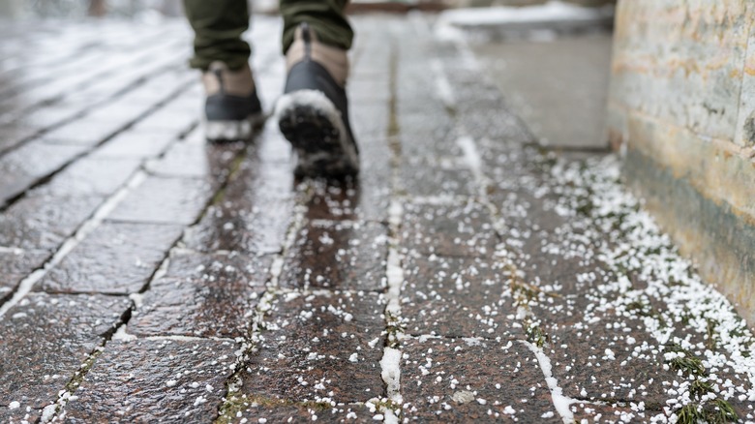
For the black hiking boot at x=317, y=108, the width is 0.11 m.
The wet dark stone at x=319, y=348 is approximately 0.12 m in width.
By my estimate, the wet dark stone at x=319, y=348 is 1.15 m from the camera.
